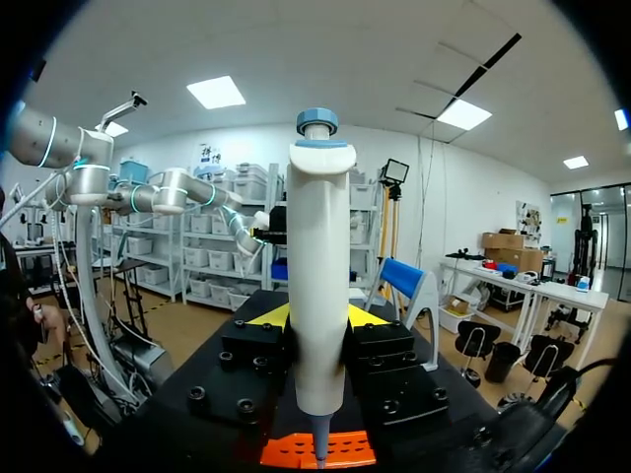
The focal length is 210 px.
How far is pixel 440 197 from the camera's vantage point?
2748 millimetres

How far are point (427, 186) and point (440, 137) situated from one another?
87.2 cm

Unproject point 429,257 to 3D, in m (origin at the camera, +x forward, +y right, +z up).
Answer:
(2.737, 1.607, -0.399)

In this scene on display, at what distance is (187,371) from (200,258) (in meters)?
2.194

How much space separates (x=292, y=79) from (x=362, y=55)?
0.790 metres

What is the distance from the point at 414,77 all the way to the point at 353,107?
944 mm

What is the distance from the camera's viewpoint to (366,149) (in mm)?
2742

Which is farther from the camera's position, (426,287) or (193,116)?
(193,116)

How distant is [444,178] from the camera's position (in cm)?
275.0

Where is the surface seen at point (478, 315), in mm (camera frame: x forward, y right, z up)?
(2000, 2124, -1143)

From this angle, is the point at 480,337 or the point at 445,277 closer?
the point at 480,337

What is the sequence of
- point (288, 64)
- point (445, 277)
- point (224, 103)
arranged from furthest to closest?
point (445, 277) → point (224, 103) → point (288, 64)

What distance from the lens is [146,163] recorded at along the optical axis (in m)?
2.726

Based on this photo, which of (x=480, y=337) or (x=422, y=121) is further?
(x=422, y=121)

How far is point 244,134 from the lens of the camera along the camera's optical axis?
2.744m

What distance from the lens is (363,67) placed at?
4.879ft

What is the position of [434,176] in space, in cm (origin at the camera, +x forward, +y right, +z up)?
(274.9, 174.0, 81.5)

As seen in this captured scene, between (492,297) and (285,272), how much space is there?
10.503 feet

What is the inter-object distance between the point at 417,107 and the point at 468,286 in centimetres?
278.1

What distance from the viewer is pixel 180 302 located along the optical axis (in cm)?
224.3

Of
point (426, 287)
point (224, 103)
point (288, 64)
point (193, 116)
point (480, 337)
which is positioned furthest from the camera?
point (193, 116)

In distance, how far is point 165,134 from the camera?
8.725 ft

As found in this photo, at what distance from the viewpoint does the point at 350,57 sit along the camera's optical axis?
1370 millimetres
